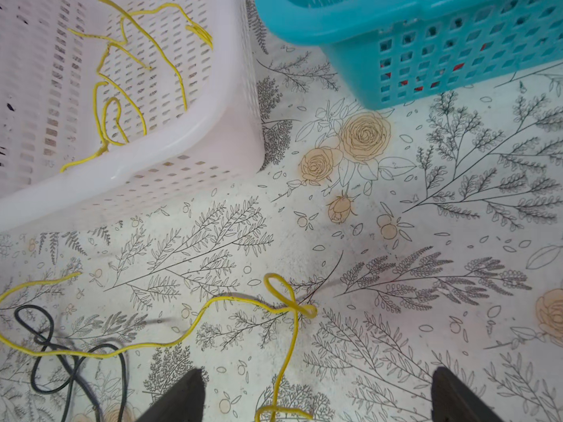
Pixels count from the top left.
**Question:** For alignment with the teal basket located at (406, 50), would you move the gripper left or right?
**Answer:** My answer: right.

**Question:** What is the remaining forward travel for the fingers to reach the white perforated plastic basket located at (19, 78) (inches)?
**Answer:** Roughly 9 inches ahead of the tips.

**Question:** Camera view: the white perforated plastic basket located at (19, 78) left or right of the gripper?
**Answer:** The answer is left.

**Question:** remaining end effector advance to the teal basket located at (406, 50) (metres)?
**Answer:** 0.09 metres.

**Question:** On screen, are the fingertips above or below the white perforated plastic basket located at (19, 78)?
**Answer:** In the image, the fingertips are below the white perforated plastic basket located at (19, 78).

